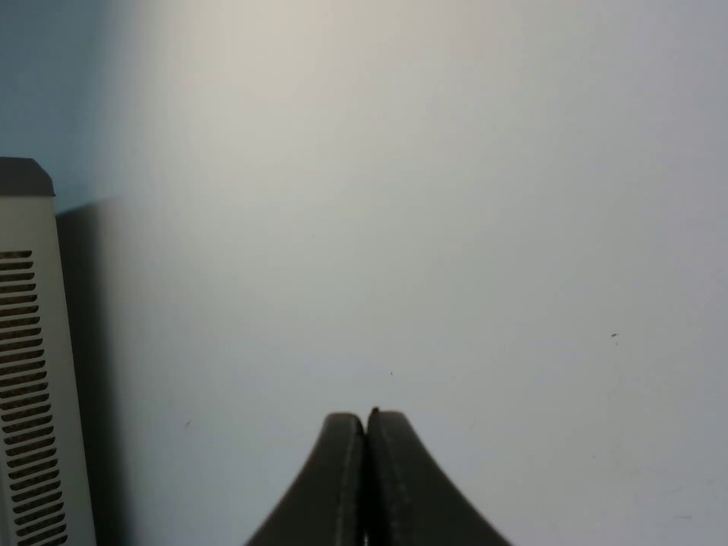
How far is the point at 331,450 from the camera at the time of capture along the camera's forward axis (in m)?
0.098

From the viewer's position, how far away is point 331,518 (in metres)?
0.080

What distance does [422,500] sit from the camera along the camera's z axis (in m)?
0.086

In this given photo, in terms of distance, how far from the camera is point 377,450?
9.9 centimetres

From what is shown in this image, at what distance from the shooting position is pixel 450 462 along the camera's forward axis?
0.280 m
